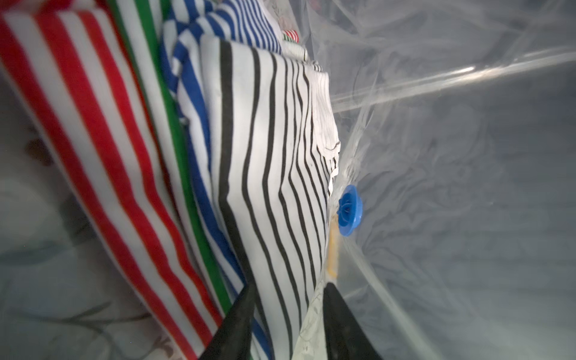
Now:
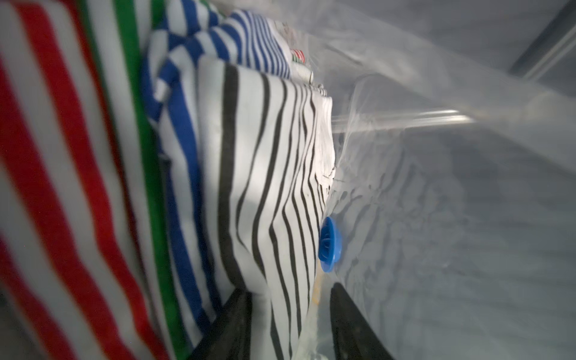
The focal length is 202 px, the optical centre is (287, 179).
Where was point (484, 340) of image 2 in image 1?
[506, 296]
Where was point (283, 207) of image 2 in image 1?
[288, 173]
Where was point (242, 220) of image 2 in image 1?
[252, 178]
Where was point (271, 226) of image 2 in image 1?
[280, 189]
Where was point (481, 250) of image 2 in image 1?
[497, 210]
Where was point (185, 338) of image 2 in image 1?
[221, 276]
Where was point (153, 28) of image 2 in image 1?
[164, 19]
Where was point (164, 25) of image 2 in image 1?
[172, 16]
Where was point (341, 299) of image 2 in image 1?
on the gripper
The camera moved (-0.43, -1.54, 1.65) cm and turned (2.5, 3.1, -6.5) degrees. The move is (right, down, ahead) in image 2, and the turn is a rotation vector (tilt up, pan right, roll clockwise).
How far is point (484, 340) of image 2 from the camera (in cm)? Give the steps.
Same point in image 1: (506, 296)
Lens distortion: small, but non-square pixels can throw off triangulation
Depth: about 44.1 cm
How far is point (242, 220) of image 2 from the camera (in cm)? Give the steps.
Same point in image 1: (252, 178)
Lens distortion: small
With the camera's turn undone = (252, 178) rotated by (-2.5, -3.1, 6.5) degrees = (240, 182)
Shift in y = 182 - 220 = -38 px
Pixels from centre = 182 - 179 = 3 px
Depth = (focal length * move down - pixels from centre * move ahead) / shift = (202 * (-1.54) - 3 * 1.65) / (-38) = (-311.08 - 4.95) / (-38) = -316.03 / (-38) = 8.3 cm
